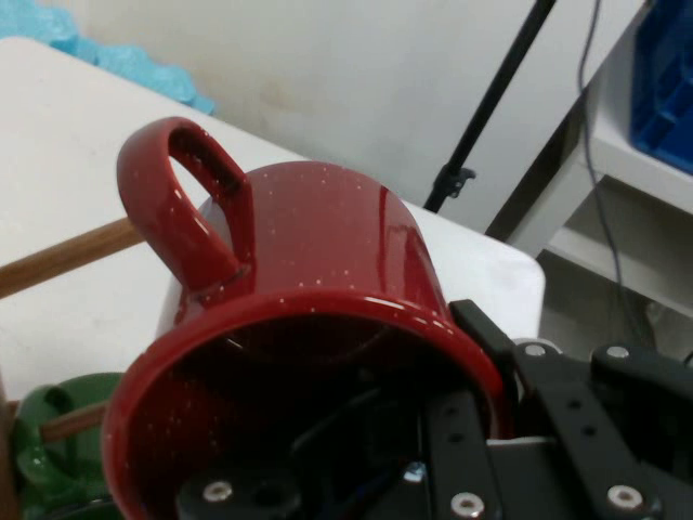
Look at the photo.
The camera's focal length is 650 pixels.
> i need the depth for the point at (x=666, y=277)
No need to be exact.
About 1178 mm from the camera.
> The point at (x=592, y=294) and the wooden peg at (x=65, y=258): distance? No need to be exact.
Around 1417 mm, point to point.
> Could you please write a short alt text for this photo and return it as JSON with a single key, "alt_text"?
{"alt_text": "A black robotic gripper holding the rim of a speckled red mug above a white table"}
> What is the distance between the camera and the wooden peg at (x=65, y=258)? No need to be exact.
Approximately 204 mm.
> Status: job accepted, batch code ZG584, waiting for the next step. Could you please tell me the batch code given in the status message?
The batch code is ZG584.
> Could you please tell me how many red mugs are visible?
One red mug.
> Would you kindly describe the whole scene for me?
A black gripper is at the rim of a shiny red mug with light speckles, close to the camera. Behind it is a white table with wooden rods and a green object at the left, and a bumpy light blue item at the far edge. A pale wall, a thin black pole, a cable and a white shelf with something blue on it are in the background.
